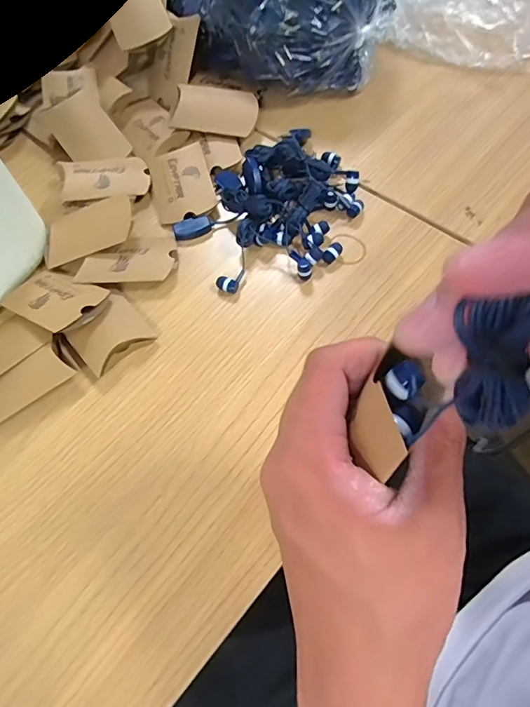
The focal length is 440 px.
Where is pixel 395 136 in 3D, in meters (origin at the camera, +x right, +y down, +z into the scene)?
(0.132, -0.219, 0.444)

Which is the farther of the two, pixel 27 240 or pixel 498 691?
pixel 27 240

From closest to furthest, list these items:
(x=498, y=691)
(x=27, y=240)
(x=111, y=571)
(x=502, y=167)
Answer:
(x=111, y=571) < (x=498, y=691) < (x=27, y=240) < (x=502, y=167)

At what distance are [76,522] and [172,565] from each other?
0.077 m

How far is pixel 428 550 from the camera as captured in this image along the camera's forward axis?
148mm

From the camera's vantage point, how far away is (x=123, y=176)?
0.439m

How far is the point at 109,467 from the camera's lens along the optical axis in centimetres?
32.3

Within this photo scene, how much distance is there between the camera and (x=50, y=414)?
349 mm

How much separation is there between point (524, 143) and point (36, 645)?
582mm

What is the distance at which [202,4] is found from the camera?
0.450 metres

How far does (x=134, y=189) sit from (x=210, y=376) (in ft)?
0.720

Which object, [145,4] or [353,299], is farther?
[145,4]

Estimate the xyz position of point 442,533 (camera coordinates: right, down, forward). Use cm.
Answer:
(6.0, 6.1, 15.0)

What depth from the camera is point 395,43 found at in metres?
0.504

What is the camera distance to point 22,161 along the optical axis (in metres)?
0.502

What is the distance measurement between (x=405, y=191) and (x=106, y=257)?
280 mm

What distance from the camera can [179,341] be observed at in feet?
1.197

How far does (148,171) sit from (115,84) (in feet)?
0.412

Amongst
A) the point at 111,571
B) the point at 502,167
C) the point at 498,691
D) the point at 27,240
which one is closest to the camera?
the point at 111,571

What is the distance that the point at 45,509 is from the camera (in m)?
0.318

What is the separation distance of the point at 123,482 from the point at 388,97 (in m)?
0.459

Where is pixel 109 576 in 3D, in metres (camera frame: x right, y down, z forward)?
(-0.103, 0.147, 0.290)

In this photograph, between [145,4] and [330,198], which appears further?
[145,4]
